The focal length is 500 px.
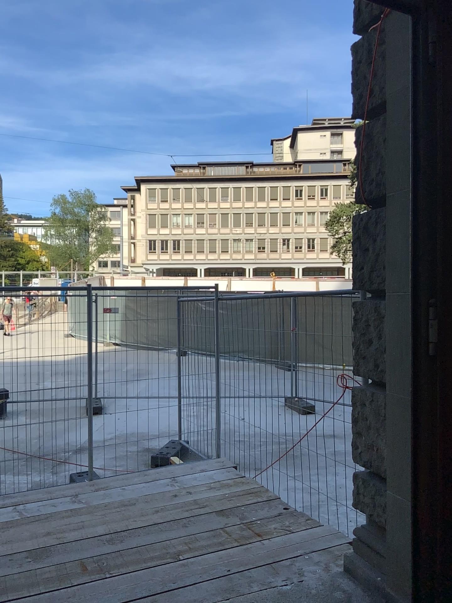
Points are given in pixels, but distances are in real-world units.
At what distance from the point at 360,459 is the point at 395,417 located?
727 mm

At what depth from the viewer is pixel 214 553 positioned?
3.18m

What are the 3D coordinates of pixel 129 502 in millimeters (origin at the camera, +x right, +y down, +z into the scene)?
(-755, 1633, 3961)

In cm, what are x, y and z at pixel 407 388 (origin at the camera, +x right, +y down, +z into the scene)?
(77, 40, 212)

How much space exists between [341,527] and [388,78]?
3.61 metres

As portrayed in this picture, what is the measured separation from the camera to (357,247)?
2879 mm

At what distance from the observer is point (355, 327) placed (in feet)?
9.57

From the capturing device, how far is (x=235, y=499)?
13.1 feet

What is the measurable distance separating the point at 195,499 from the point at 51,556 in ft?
3.97

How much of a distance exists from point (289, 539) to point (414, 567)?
1307 millimetres

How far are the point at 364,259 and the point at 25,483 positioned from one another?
11.5 ft

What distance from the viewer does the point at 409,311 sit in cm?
209

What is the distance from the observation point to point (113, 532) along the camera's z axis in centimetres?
345

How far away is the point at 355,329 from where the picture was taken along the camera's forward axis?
115 inches

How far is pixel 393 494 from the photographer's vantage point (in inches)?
94.9

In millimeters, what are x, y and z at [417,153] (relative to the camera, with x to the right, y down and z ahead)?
(804, -594, 2102)

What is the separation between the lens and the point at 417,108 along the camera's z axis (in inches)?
83.7
